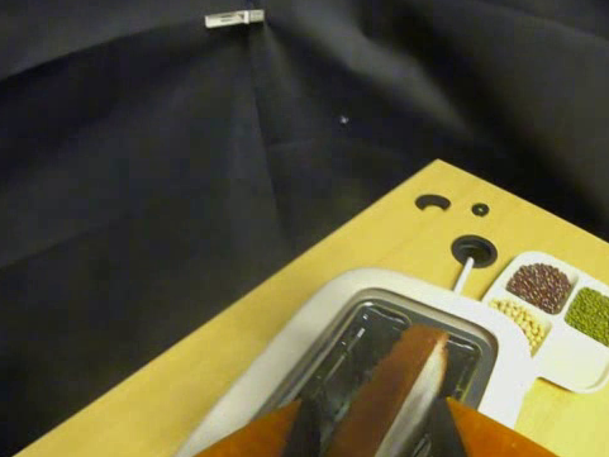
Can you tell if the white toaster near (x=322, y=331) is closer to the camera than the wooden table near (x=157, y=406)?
yep
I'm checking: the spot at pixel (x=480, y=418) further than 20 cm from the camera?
nope
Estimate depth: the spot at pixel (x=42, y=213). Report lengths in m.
0.603
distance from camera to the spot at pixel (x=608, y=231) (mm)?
462
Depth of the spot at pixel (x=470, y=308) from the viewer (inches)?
7.7
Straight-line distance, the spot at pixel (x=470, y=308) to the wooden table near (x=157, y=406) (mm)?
294
